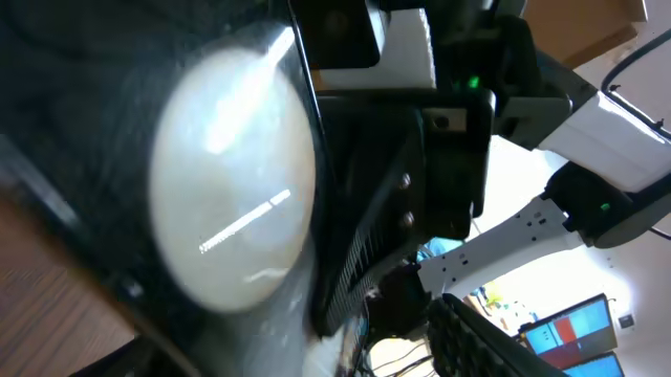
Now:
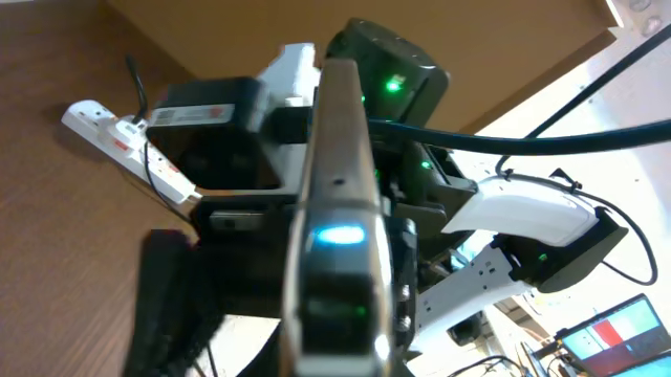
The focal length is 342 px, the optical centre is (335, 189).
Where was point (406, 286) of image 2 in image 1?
moved
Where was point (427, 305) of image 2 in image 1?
[463, 258]
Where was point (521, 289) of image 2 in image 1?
[576, 243]
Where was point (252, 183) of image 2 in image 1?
moved
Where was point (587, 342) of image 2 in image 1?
[546, 338]
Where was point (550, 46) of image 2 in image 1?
[576, 32]
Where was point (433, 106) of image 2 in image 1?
moved
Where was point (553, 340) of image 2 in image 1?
[516, 333]
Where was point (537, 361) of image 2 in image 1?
hidden
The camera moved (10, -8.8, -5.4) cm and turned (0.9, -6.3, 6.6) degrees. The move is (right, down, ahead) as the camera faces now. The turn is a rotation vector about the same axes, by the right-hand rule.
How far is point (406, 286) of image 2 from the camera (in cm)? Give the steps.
Match in image 1: it moved, so can't triangulate
Depth by eye ≈ 13.9 cm
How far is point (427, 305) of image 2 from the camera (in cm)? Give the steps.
Match in image 1: (463, 258)
Lens distortion: small
Corrected for the turn = (463, 258) rotated by (-0.9, 6.3, -6.6) degrees = (516, 249)
Parallax in x = 516 − 427 = 89 px
Pixels from centre = 516 − 335 = 181 px
Depth = (focal length × move right − pixels from centre × move ahead) ÷ parallax = (342 × 10 − 181 × (-5.4)) ÷ 89 = (3420 − (-977.4)) ÷ 89 = 4397.4 ÷ 89 = 49.4 cm
